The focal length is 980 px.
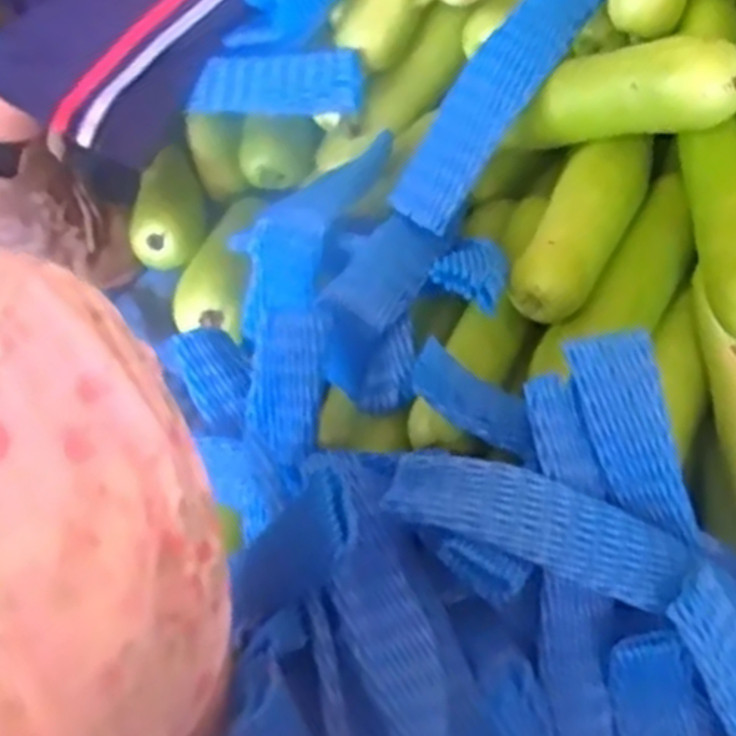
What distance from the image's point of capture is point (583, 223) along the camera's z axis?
64.5 centimetres

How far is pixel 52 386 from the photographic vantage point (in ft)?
1.331

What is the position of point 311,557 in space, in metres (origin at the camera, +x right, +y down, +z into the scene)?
(-0.029, 0.104, 0.556)

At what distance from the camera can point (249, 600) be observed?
23.04 inches

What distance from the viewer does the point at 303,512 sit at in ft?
1.807

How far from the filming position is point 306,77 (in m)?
0.764

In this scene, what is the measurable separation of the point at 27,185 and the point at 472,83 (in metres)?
0.371

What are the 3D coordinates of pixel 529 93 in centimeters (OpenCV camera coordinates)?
(11.5, -19.4, 67.6)

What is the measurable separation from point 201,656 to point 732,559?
0.333 metres

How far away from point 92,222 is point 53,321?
47.3 centimetres

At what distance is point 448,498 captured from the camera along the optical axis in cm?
55.4

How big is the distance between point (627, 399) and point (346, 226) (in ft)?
0.797

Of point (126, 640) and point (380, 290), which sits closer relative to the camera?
point (126, 640)

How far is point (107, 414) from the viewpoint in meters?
0.416

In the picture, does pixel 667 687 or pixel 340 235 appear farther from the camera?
pixel 340 235

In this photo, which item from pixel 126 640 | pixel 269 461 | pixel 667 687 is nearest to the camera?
pixel 126 640

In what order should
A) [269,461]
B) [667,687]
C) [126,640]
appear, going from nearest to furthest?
[126,640] → [667,687] → [269,461]

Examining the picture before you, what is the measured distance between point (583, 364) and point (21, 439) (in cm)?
31.1

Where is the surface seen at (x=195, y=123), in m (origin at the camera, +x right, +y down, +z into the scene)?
(-0.149, -0.216, 0.876)

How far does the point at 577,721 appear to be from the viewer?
22.29 inches

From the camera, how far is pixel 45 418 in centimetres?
40.3

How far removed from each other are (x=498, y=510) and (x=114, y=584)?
0.729ft
